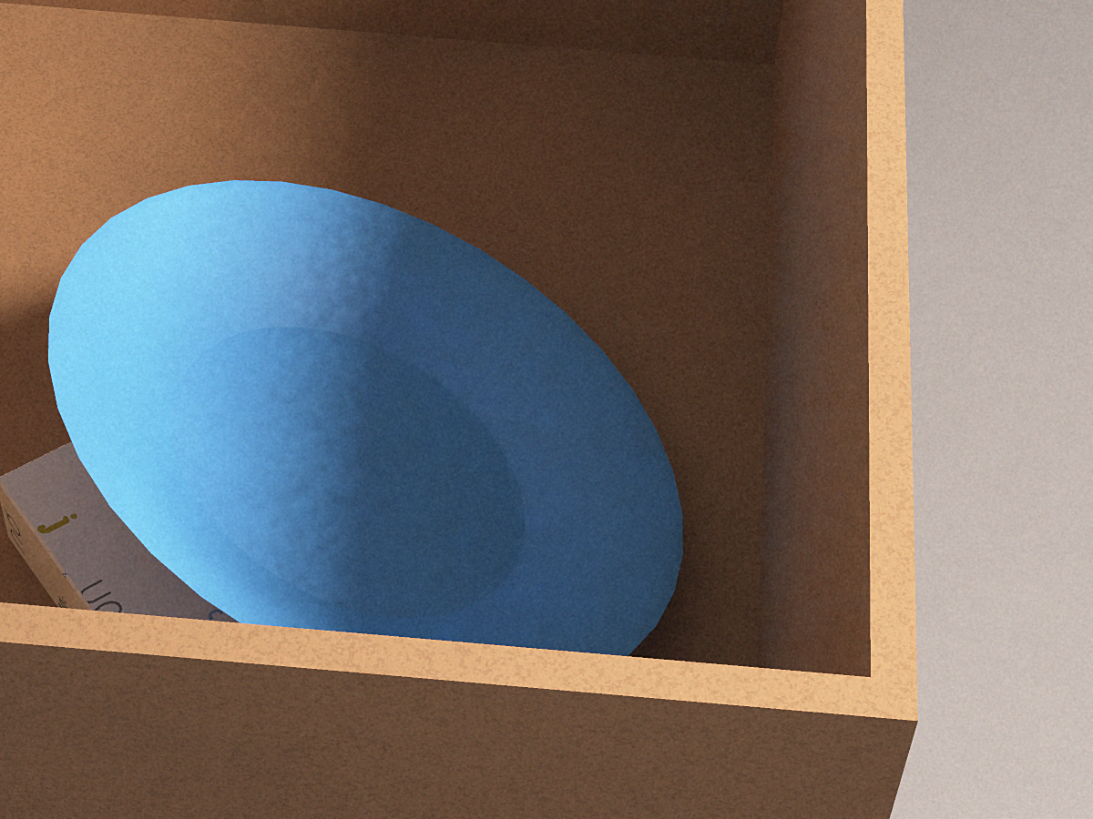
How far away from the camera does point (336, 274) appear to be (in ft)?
2.27

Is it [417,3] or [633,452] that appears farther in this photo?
[417,3]

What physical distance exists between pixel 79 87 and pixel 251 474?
0.703 feet

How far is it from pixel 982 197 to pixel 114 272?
132.2 cm

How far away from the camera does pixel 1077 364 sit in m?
1.77

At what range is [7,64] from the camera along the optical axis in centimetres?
79.7

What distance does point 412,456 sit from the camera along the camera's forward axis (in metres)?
0.67

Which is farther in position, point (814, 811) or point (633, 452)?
point (633, 452)

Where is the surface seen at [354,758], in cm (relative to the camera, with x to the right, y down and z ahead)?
(-3.3, 6.0, 41.7)

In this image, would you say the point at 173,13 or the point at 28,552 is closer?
the point at 28,552

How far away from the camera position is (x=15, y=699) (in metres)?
0.41

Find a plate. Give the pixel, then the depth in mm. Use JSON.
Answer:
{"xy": [361, 425], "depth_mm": 665}

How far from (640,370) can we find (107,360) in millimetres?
174

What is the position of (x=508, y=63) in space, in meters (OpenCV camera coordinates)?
(-0.013, -0.116, 0.805)

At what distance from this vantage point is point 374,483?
65.1 centimetres

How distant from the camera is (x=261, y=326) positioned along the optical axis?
2.212 feet

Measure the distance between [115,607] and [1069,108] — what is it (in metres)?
1.45

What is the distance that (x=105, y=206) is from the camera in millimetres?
758
